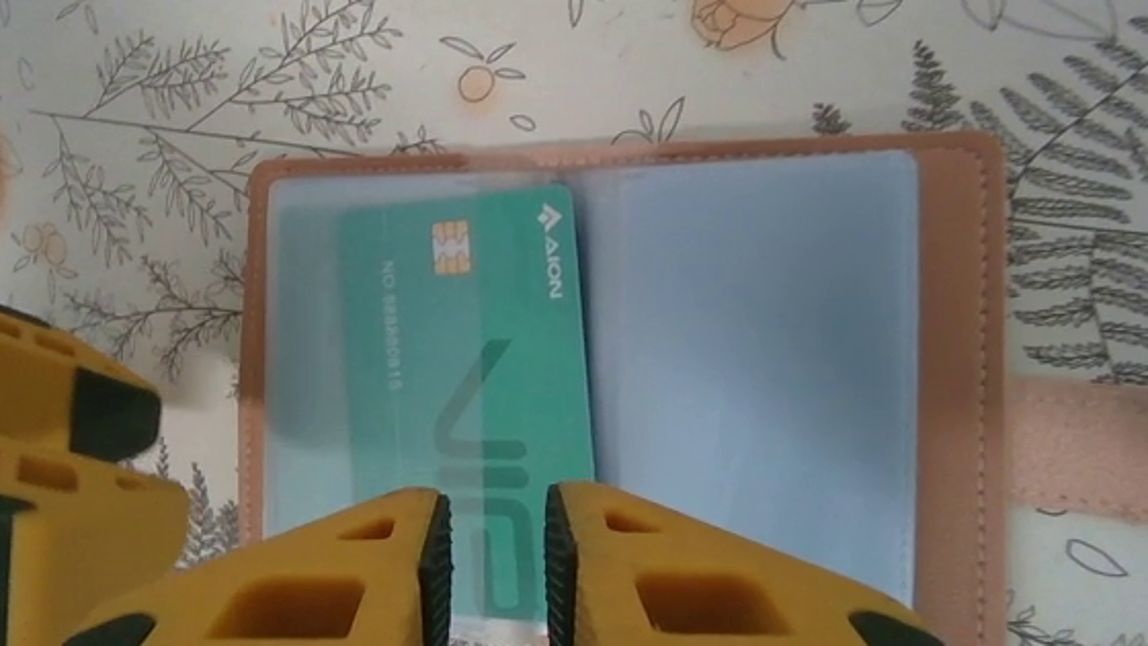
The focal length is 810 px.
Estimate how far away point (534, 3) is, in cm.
17.5
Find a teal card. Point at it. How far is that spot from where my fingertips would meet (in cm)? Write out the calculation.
Where the fingertips would meet: pixel (499, 524), depth ≈ 9.4 cm
Teal card: pixel (462, 355), depth ≈ 16.7 cm
Ahead = object depth − fingertip depth = 16.7 − 9.4 = 7.3 cm
Right of the fingertips ≈ -0.7 cm
Down from the fingertips ≈ -0.8 cm
Distance = √(ahead² + right² + down²) = √(7.3² + (-0.7)² + (-0.8)²) = 7.4 cm
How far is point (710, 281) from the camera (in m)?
0.156
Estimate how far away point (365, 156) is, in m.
0.191
